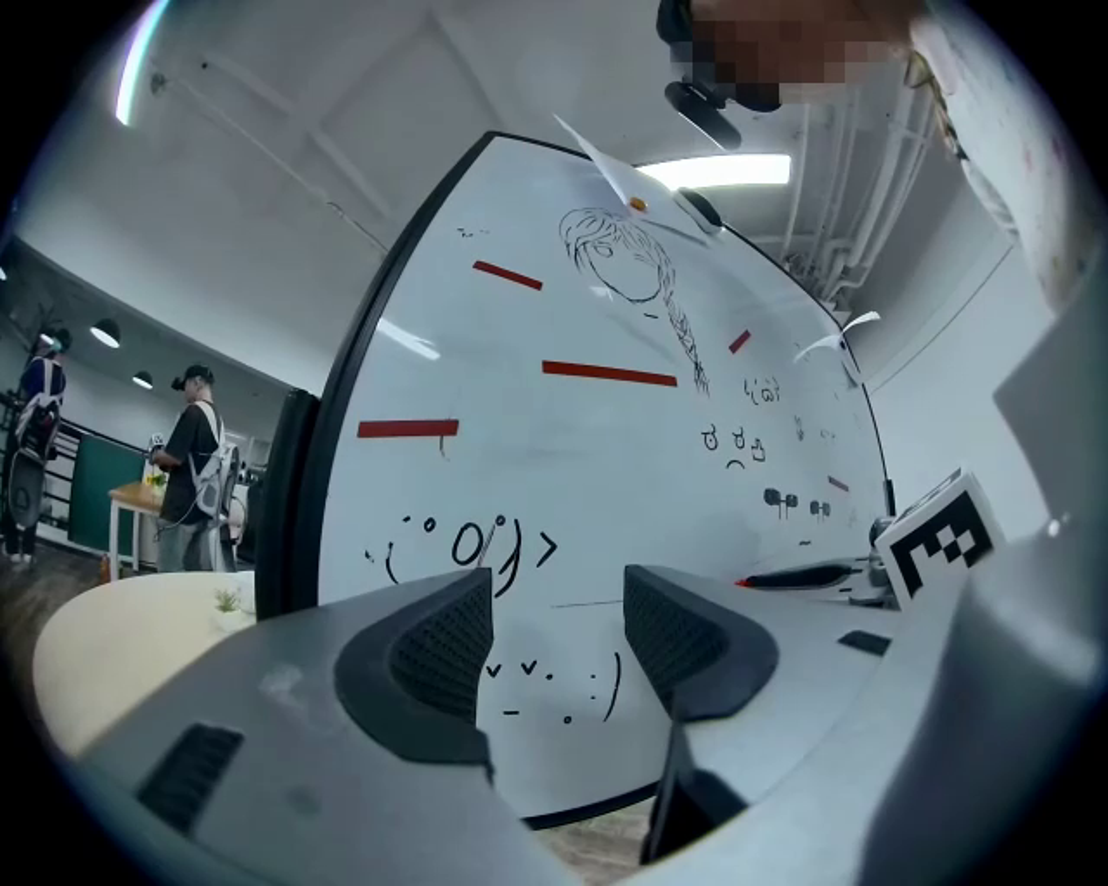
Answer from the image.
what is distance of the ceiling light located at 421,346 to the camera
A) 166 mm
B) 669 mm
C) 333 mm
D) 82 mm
A) 166 mm

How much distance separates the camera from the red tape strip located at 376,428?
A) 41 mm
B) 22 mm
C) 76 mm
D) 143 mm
D) 143 mm

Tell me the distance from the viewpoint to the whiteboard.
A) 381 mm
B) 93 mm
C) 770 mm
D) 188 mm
D) 188 mm

